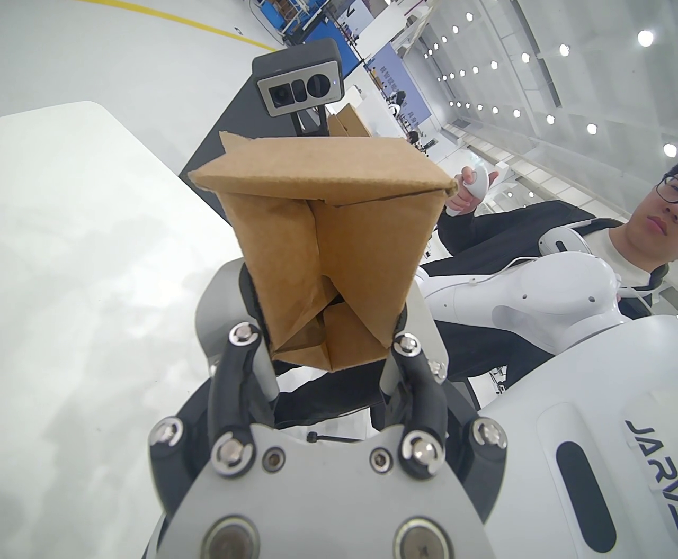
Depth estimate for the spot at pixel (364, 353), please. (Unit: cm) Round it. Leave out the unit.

13

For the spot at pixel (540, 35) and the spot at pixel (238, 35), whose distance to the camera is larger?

spot at pixel (540, 35)

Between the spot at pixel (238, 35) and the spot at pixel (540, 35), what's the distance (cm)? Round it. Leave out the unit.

499

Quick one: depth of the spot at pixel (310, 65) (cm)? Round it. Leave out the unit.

18

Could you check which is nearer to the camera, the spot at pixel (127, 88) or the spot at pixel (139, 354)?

spot at pixel (139, 354)

